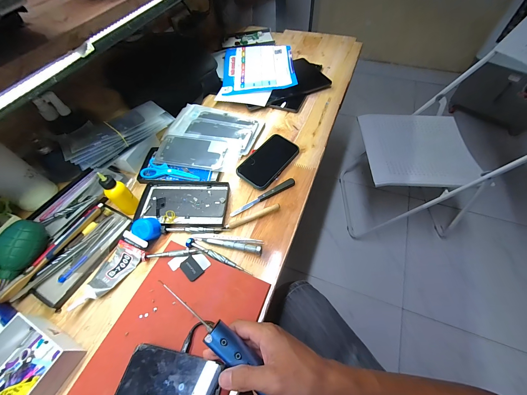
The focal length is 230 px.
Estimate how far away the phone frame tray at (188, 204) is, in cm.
47.9
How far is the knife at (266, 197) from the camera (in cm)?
47.6
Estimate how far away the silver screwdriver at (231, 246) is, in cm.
41.8
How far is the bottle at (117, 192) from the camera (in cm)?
43.7
